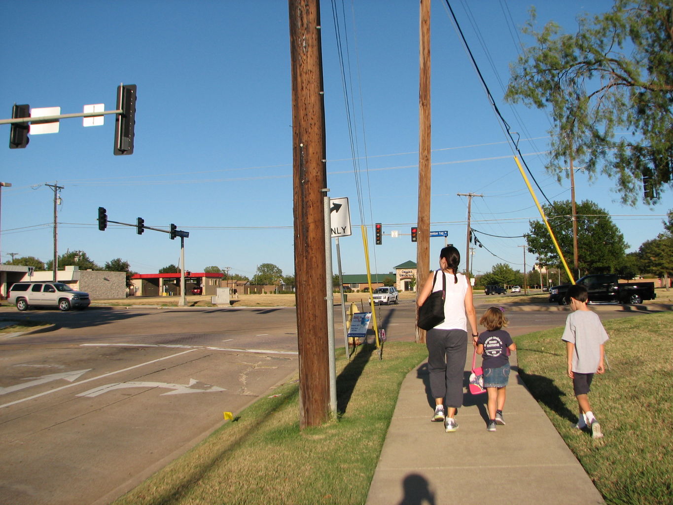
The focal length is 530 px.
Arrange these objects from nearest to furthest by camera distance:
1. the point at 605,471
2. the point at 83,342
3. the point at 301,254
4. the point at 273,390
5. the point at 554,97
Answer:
the point at 605,471 < the point at 301,254 < the point at 273,390 < the point at 83,342 < the point at 554,97

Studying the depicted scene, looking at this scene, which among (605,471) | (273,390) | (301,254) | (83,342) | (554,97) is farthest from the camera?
(554,97)

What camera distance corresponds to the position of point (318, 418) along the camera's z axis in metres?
5.77

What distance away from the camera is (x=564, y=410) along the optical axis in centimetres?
602

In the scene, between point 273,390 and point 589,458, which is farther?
point 273,390

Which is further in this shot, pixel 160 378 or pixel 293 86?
pixel 160 378

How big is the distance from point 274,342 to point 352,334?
4167 millimetres

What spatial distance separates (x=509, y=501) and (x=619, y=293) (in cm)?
3086

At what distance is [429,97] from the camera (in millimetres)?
12531

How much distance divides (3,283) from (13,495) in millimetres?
57988

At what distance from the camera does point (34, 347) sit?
14.6 meters

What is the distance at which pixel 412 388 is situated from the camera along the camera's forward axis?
7707 millimetres

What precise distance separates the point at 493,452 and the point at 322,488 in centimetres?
167

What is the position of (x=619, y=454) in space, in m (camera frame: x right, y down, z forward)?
(2.33, 1.66, 4.35)

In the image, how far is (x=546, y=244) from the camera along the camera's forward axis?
60.6 meters

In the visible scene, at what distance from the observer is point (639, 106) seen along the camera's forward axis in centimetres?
1845

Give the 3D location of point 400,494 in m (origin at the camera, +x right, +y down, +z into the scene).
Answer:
(0.47, 1.80, 3.93)

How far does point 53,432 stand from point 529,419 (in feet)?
19.1

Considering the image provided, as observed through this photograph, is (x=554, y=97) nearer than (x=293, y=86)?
No

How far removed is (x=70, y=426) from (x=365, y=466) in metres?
4.53

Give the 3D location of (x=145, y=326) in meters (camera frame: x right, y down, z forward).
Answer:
(-7.66, 2.97, 21.17)

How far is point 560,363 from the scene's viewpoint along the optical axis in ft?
28.6

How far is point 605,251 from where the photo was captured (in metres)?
57.2
